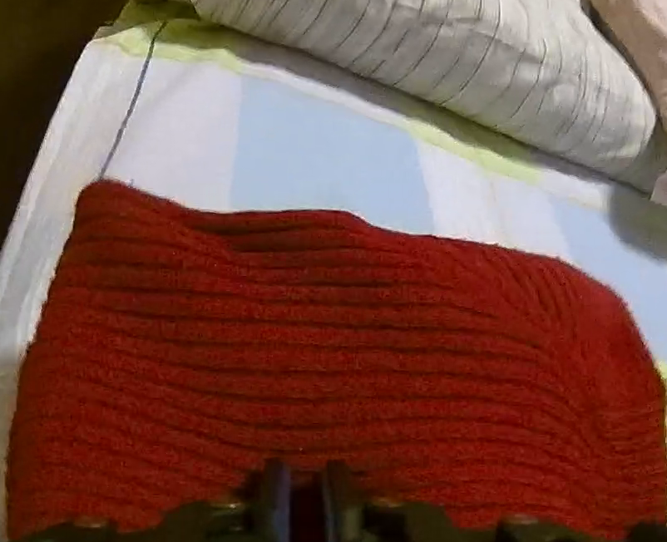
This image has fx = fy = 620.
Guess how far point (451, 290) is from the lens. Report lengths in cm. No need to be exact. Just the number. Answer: 22
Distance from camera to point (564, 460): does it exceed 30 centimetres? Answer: no
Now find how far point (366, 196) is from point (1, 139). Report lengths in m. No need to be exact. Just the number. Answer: 1.01
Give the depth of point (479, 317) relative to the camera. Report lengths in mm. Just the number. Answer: 219
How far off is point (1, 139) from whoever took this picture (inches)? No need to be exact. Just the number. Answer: 44
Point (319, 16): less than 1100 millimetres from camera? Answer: yes
